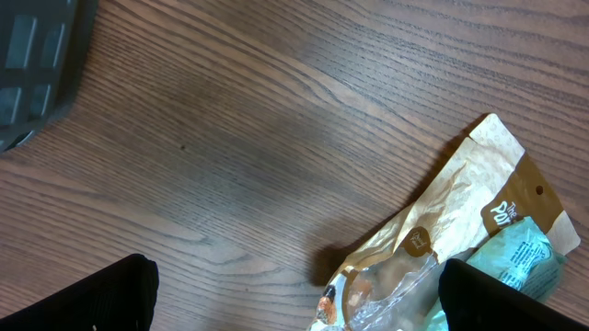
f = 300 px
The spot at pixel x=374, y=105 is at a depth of 22.5 cm.
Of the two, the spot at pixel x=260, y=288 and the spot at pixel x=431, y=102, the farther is the spot at pixel x=260, y=288.
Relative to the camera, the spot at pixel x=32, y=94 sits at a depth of 17.6 cm.
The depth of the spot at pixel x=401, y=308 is 22.6 cm.
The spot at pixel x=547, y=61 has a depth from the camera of 21.7 cm.
